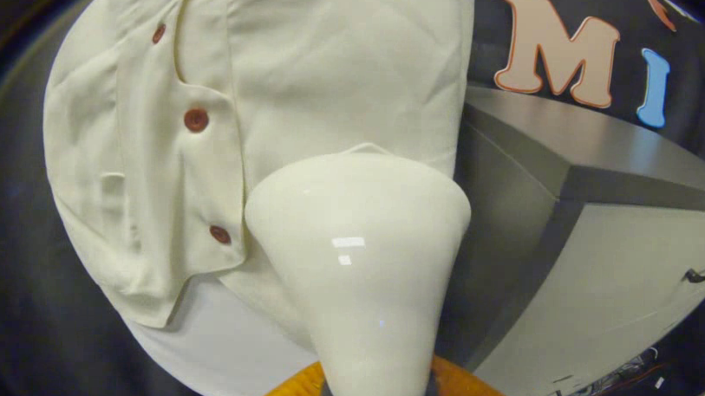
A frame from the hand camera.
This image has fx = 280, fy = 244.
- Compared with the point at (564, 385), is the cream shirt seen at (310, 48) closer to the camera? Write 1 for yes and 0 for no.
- 1
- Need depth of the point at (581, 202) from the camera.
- 6.9 centimeters
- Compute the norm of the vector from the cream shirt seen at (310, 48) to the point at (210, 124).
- 6.1 centimeters
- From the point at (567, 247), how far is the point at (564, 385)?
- 47.4 centimeters
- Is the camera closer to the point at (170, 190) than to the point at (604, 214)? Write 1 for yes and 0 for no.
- 0
